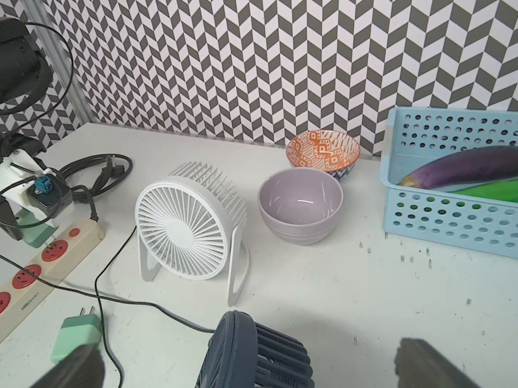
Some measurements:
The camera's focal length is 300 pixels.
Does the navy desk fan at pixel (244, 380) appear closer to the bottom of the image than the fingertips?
Yes.
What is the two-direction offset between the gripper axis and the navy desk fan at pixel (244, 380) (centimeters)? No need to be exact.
1 cm right; 9 cm down.
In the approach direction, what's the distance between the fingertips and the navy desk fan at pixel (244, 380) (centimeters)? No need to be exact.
5 cm.
